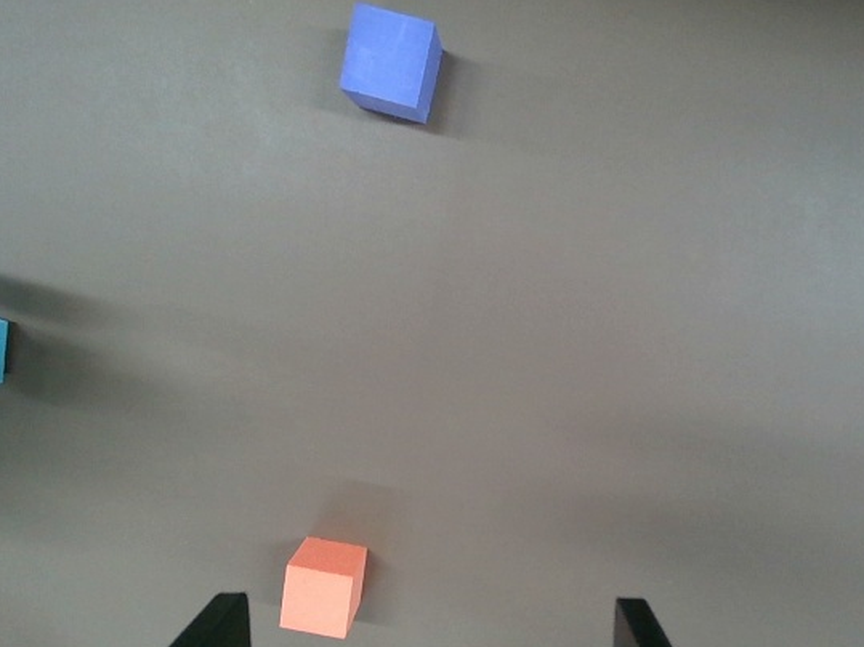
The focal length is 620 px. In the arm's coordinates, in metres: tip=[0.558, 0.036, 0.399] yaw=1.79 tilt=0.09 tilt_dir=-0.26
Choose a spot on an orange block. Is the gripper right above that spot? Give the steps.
Orange block: at (326, 569)
Spot straight below the gripper: (479, 364)
Error right in the image ≈ -0.138 m
Error up in the image ≈ -0.177 m
Image right, in the arm's axes = (cos(yaw), sin(yaw)) = (cos(1.79), sin(1.79)) = (-0.217, 0.976)
Image up, in the arm's axes = (-sin(yaw), cos(yaw)) = (-0.976, -0.217)
Move = error right × image right + error up × image up = -0.138 × (-0.217, 0.976) + (-0.177) × (-0.976, -0.217) = (0.203, -0.096) m
New position = tip + move = (0.558, 0.036) + (0.203, -0.096) = (0.761, -0.060) m
Distance to move = √(0.203² + (-0.096)²) = 0.225 m
Lined up (within 0.02 m)? 0.225 ≥ 0.02, so no
